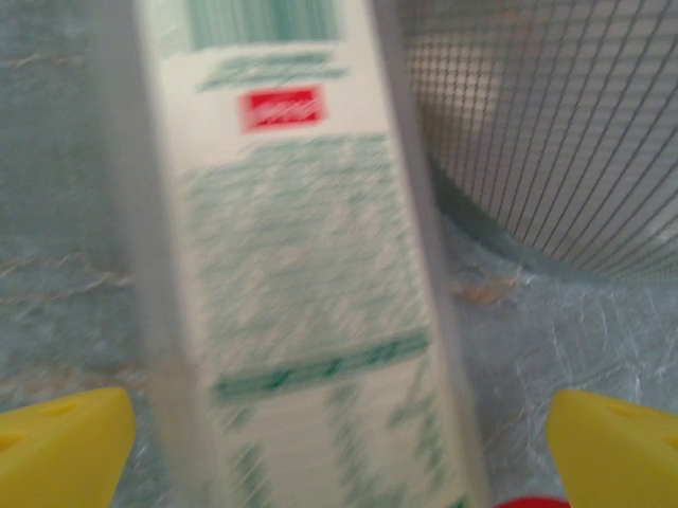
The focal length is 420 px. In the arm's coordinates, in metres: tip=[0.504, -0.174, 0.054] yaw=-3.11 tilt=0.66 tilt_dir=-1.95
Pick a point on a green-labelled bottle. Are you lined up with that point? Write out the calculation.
Green-labelled bottle: at (297, 296)
Going straight down, the gripper lands at: (339, 409)
Offset right in the image ≈ -0.014 m
Offset up in the image ≈ 0.023 m
Image right, in the arm's axes = (cos(yaw), sin(yaw)) = (cos(-3.11), sin(-3.11)) = (-1.000, -0.032)
Image up, in the arm's axes = (-sin(yaw), cos(yaw)) = (0.032, -1.000)
Move = offset right * image right + offset up * image up = -0.014 * (-1.000, -0.032) + 0.023 * (0.032, -1.000) = (0.015, -0.023) m
Target = tip + move = (0.504, -0.174) + (0.015, -0.023) = (0.519, -0.197) m
Distance to move = sqrt(0.015^2 + (-0.023)^2) = 0.027 m
Lined up (within 0.02 m)? 0.027 >= 0.02, so no
